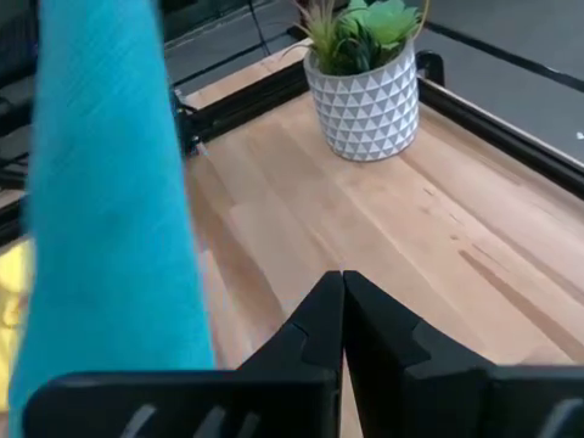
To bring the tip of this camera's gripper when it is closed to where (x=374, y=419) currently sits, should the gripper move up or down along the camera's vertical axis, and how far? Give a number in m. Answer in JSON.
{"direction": "down", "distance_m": 0.019}

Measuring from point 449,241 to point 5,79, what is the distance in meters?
0.97

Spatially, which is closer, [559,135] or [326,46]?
[326,46]

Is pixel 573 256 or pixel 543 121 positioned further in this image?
pixel 543 121

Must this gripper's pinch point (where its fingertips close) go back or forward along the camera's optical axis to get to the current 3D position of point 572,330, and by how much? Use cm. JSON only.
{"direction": "forward", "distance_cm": 20.7}

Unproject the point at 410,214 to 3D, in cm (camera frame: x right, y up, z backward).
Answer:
(13.4, 0.5, -44.0)

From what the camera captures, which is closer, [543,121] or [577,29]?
[543,121]

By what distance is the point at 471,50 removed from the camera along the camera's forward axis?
223.1 centimetres

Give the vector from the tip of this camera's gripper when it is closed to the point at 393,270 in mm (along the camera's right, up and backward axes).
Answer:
(88, -33, -289)

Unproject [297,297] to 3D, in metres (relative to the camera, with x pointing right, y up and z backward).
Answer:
(0.006, -0.080, -0.406)

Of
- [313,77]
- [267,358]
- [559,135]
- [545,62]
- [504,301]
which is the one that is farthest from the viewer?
[545,62]

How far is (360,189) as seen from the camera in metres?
0.49

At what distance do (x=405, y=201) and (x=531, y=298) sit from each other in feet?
0.55

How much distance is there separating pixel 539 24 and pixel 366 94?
246.1cm

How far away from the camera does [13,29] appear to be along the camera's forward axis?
43.67 inches

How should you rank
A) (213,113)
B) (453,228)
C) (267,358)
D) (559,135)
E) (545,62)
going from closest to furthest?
(267,358) < (453,228) < (213,113) < (559,135) < (545,62)

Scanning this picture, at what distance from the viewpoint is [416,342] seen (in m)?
0.07

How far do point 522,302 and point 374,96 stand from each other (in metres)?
0.26

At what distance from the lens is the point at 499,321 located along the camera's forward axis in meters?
0.34

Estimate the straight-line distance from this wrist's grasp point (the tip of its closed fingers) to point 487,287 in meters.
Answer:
0.30

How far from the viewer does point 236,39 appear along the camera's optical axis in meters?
3.04

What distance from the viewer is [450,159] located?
0.48m

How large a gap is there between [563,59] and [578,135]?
64.2 centimetres

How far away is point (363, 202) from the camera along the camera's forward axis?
1.544 ft

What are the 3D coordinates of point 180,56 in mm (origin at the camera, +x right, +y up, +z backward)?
(-857, 1256, -3087)

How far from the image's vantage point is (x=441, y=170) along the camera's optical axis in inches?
18.61

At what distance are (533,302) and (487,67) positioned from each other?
212.9 cm
